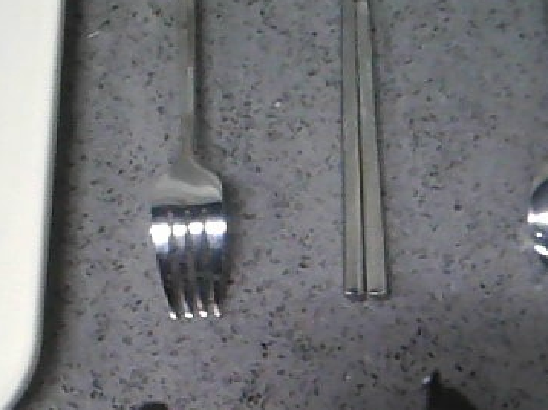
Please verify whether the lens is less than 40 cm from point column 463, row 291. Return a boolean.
true

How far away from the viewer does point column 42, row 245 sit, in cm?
~24.3 cm

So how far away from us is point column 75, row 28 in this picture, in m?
~0.293 m

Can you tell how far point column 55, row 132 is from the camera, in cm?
~26.4 cm

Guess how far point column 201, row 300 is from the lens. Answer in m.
~0.246 m

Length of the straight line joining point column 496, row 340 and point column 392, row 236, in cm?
~4.7 cm

